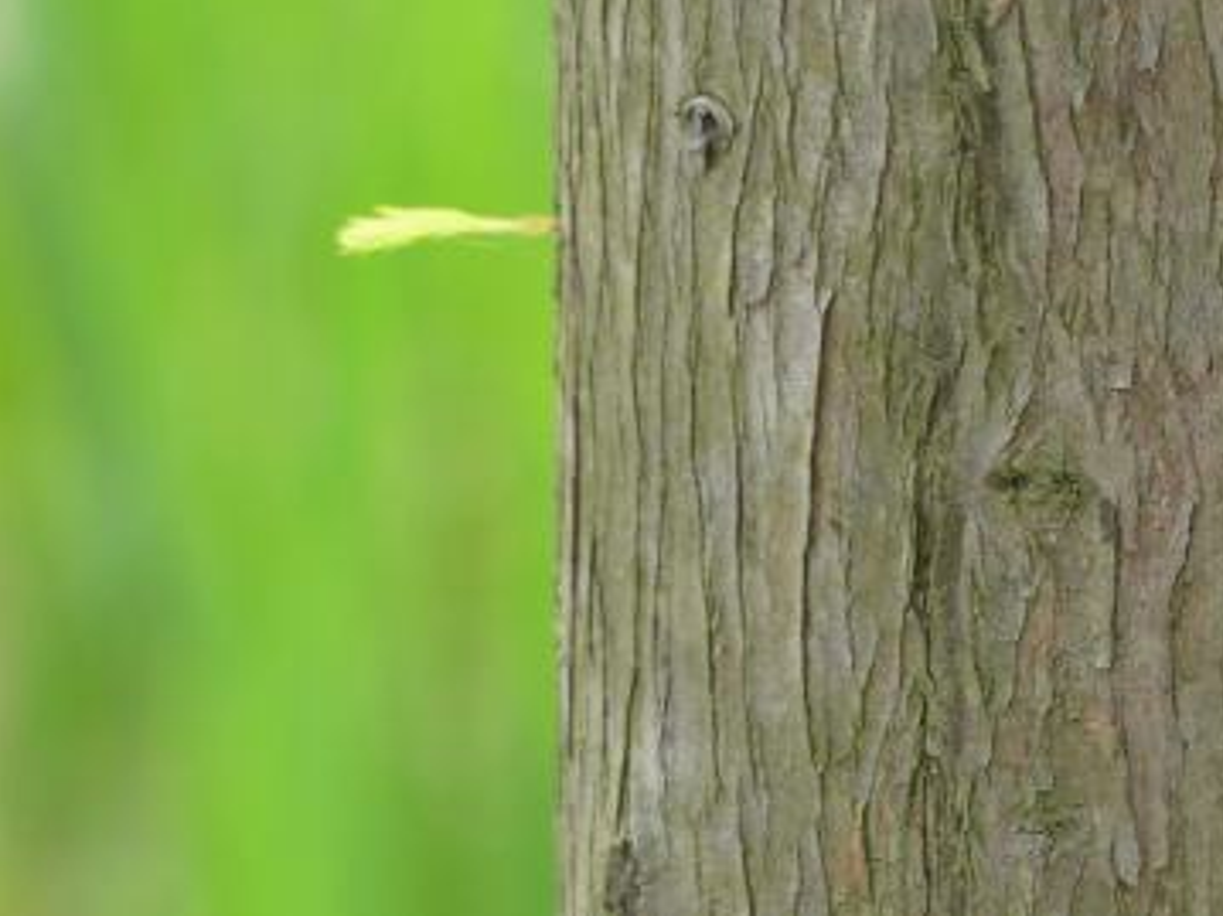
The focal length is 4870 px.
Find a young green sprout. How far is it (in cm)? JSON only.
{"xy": [430, 226], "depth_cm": 90.7}
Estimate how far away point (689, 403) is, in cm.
85.6
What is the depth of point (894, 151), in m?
0.830
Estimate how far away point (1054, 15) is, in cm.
82.4
